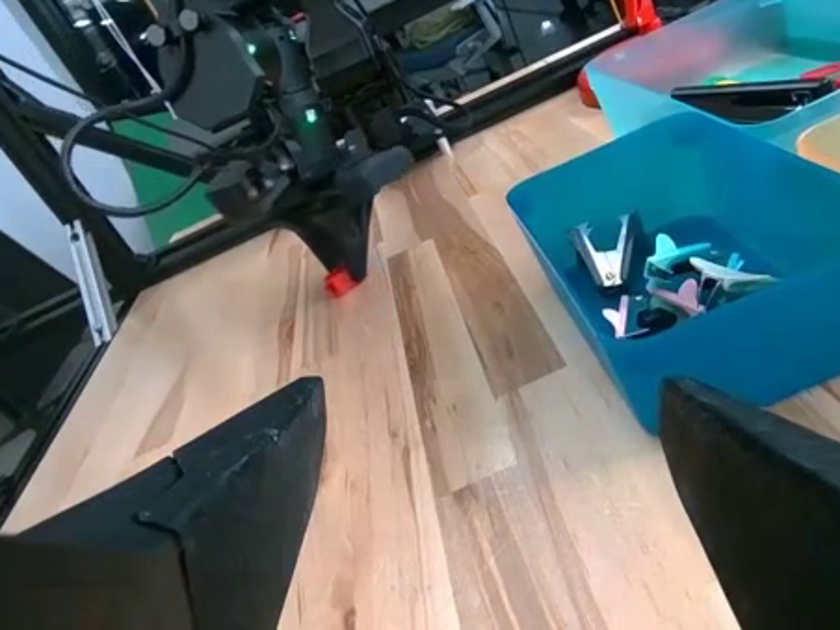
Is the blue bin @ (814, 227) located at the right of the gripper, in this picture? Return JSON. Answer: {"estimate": true}
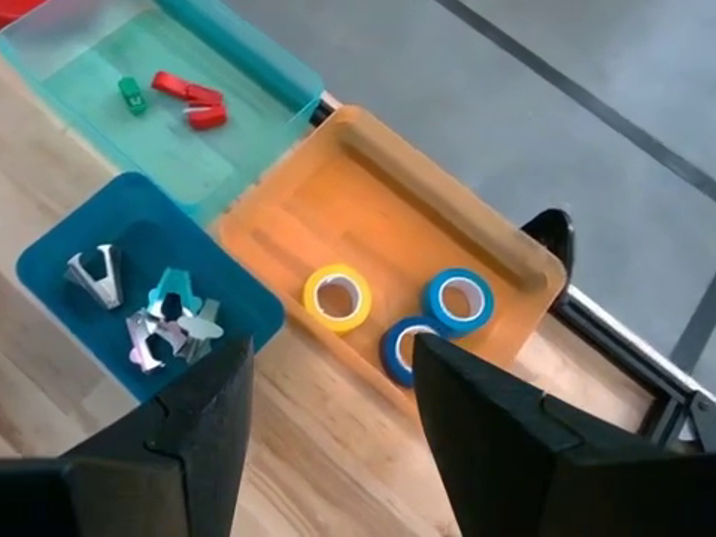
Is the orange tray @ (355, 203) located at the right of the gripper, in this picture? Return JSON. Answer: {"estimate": true}
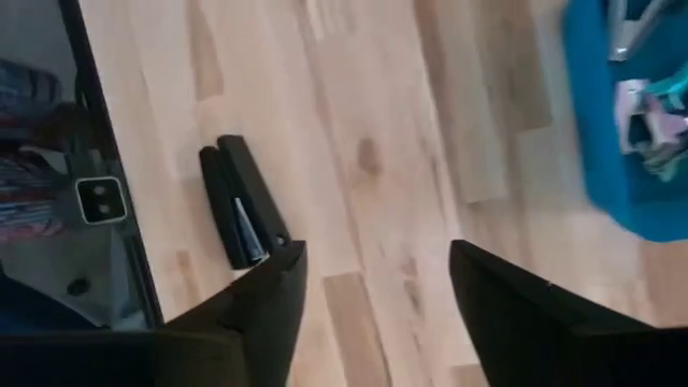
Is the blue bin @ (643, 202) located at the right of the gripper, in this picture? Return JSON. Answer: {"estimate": true}
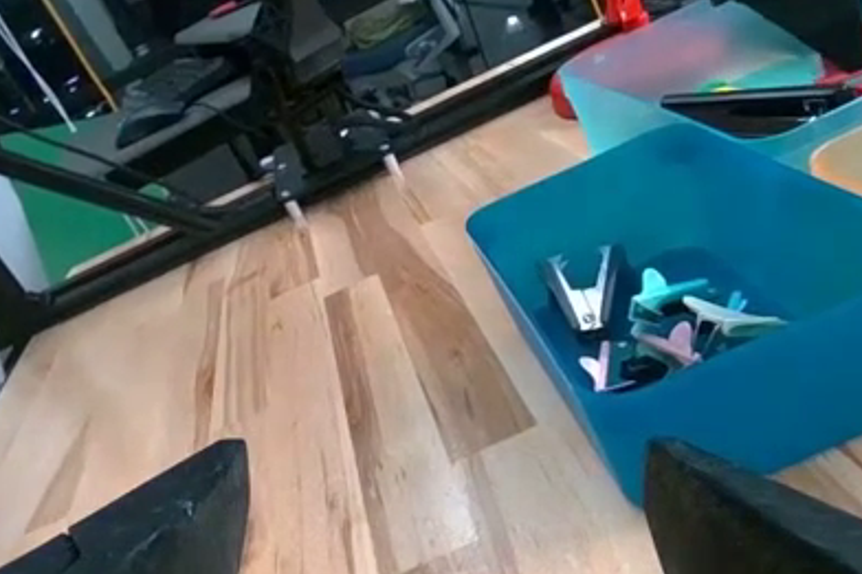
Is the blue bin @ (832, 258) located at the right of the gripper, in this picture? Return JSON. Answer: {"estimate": true}
